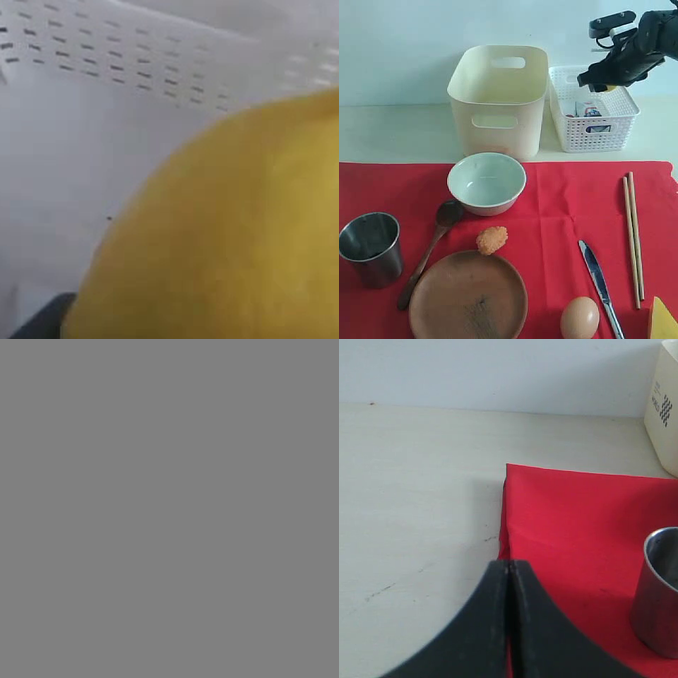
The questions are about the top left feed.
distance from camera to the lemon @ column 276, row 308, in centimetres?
Roughly 8.0 cm
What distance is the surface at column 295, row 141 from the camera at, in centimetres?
Roughly 9.0 cm
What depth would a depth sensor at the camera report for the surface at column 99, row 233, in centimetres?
Roughly 21.9 cm
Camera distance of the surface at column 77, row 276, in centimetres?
Roughly 21.4 cm
